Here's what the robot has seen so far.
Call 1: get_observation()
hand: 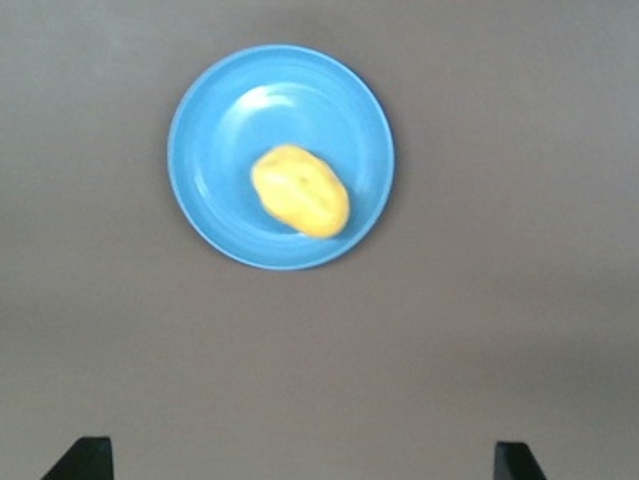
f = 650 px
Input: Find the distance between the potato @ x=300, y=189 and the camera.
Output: About 21.6 inches.
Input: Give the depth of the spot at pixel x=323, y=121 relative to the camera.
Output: About 23.0 inches.
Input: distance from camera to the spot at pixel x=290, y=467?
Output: About 25.7 inches.
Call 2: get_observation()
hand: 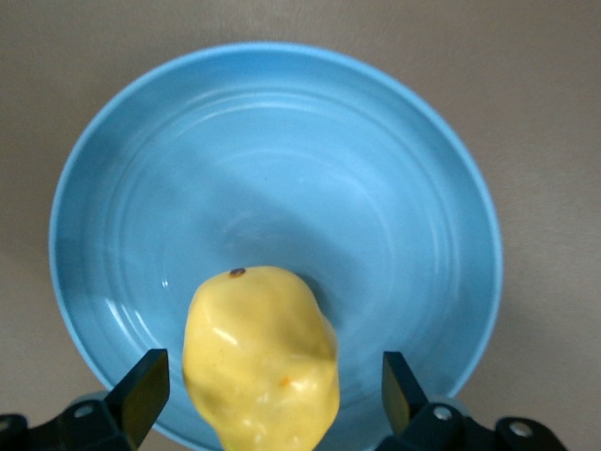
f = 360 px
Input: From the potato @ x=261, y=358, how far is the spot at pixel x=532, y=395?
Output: About 6.2 inches.
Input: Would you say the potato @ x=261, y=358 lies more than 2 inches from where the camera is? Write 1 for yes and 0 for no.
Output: 1
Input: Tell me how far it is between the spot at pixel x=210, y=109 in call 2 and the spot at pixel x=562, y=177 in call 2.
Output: About 6.3 inches.
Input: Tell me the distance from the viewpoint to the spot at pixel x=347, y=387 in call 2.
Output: About 7.4 inches.
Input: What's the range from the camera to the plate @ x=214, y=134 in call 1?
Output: About 23.3 inches.
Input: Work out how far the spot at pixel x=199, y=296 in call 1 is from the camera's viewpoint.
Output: About 24.7 inches.
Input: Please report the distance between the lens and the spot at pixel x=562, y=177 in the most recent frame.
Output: About 6.5 inches.
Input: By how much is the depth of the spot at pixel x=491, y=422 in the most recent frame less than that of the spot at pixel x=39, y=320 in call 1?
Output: 17.4 inches.
